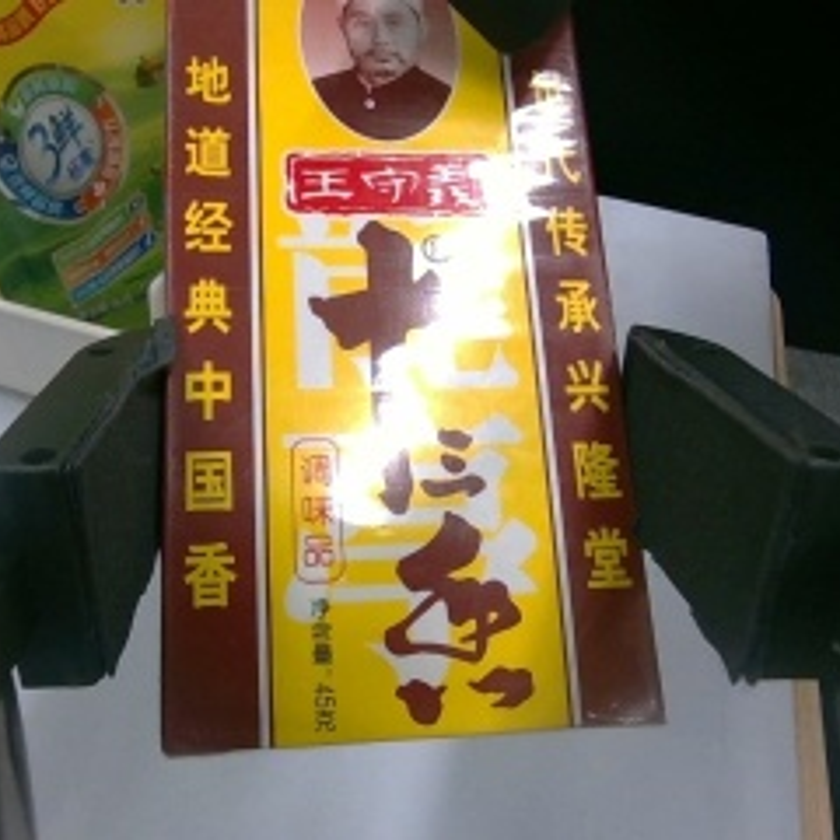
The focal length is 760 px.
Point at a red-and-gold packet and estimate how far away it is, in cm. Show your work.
Position in the image: (404, 586)
Opposite edges: (172, 378), (615, 348)
Size in the image = √((615 - 172)² + (378 - 348)²) = 444 px
Real size ≈ 5.2 cm
Distance = focal length · real size / size in the image = 760 · 5.2 / 444 = 8.9 cm
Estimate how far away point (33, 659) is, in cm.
7.2
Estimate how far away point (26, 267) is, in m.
0.22
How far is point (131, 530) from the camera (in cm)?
7.7
